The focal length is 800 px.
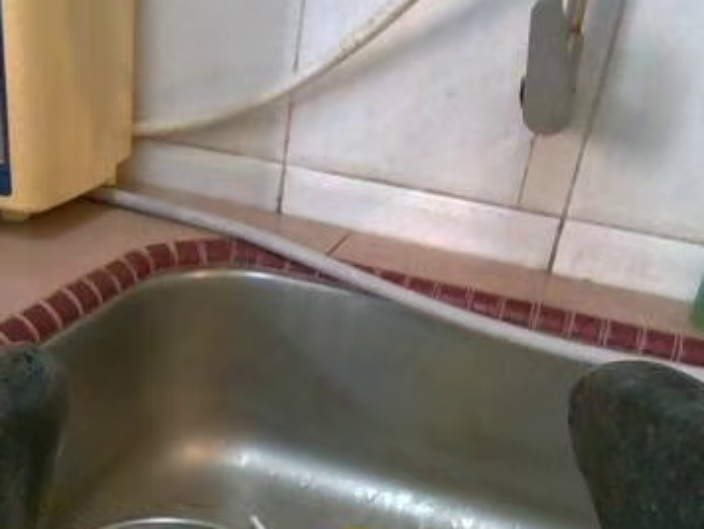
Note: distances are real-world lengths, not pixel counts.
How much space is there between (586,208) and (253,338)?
0.225 m

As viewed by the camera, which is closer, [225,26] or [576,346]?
[576,346]

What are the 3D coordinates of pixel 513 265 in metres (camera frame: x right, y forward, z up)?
(0.103, 0.535, -0.002)

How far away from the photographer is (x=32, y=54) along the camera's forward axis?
0.415 metres

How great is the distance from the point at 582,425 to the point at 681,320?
16.41 inches

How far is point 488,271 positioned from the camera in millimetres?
522

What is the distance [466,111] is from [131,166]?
0.245 metres

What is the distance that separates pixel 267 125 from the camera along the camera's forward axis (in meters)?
0.555

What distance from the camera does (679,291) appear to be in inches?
20.47

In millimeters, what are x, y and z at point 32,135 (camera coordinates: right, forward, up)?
(-179, 427, 73)

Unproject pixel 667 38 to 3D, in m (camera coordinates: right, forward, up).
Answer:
(0.175, 0.485, 0.126)

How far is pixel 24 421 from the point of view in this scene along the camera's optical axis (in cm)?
7.9

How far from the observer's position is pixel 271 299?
486 millimetres

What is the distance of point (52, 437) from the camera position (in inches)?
3.45

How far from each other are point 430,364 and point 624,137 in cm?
18.0

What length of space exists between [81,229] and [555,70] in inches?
11.30

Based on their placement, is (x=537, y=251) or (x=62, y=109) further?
(x=537, y=251)

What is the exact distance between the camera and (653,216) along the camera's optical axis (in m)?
0.515

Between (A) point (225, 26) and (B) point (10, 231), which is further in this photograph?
(A) point (225, 26)

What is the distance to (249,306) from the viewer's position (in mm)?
485

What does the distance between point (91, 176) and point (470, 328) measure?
252 mm
